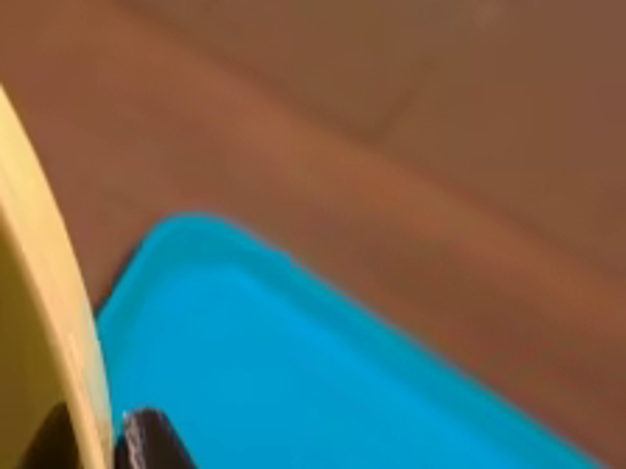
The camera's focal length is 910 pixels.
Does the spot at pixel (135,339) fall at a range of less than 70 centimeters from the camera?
Yes
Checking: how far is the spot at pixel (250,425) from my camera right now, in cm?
41.7 centimeters
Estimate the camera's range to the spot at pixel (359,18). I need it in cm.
58.3 centimeters
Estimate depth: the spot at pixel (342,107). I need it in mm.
627 millimeters
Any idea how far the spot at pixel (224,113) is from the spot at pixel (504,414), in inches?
8.9 inches
